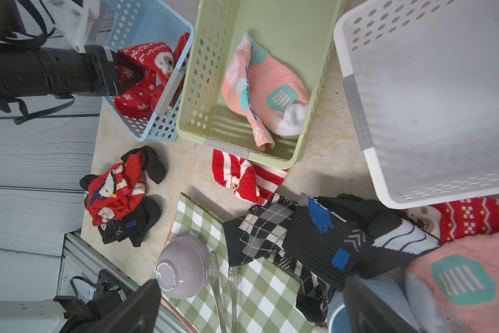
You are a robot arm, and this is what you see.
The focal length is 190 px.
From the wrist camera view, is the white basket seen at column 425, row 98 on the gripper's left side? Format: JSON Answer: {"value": false}
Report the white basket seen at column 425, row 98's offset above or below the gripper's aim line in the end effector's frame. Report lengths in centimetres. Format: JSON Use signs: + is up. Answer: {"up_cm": 6.3}
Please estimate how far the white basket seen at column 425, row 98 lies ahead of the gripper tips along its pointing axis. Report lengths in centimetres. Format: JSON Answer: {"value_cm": 19.8}
